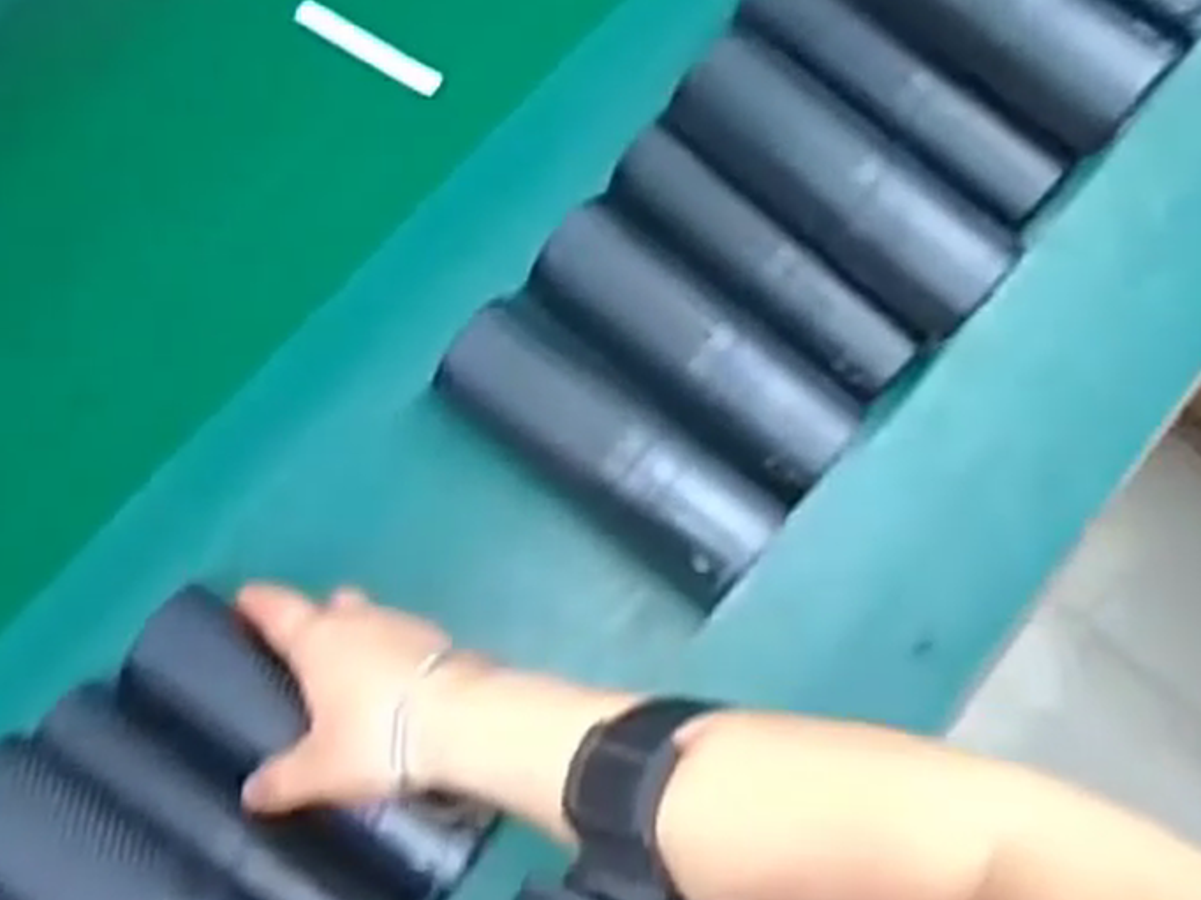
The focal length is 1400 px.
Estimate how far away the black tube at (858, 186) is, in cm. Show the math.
Edge pixels: (694, 66), (981, 304)
Actual span: about 16.3 cm
Span in the image = sqrt((981 - 694)^2 + (304 - 66)^2) = 373 px
Depth = focal length * actual span / span in the image = 1400 * 16.3 / 373 = 61.2 cm
